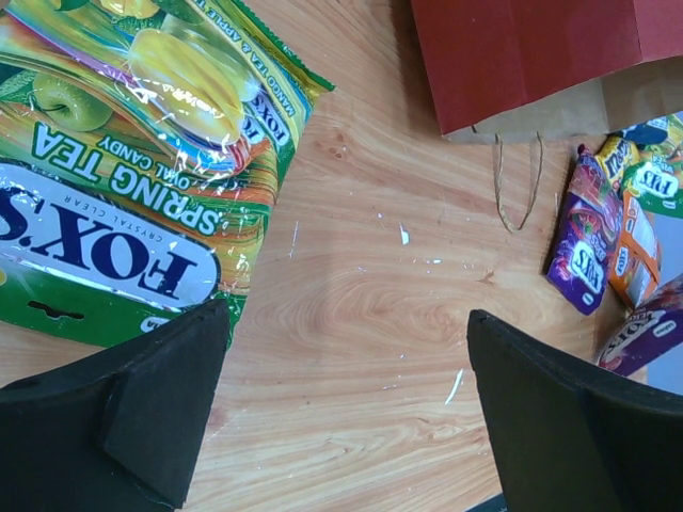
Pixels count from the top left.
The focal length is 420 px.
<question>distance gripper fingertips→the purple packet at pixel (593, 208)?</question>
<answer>420 mm</answer>
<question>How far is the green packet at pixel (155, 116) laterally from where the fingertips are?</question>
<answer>left: 77 mm</answer>
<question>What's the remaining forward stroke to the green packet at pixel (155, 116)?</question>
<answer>65 mm</answer>
